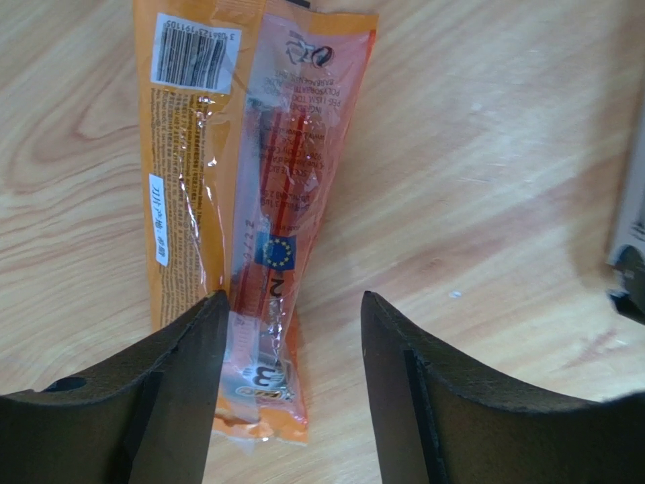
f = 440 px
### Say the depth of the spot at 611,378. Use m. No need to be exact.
0.18 m

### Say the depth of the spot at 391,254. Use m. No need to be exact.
0.16 m

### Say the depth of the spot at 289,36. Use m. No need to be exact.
0.13 m

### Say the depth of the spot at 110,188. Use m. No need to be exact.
0.16 m

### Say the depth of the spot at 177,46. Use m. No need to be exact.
0.12 m

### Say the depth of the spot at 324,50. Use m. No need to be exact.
0.13 m

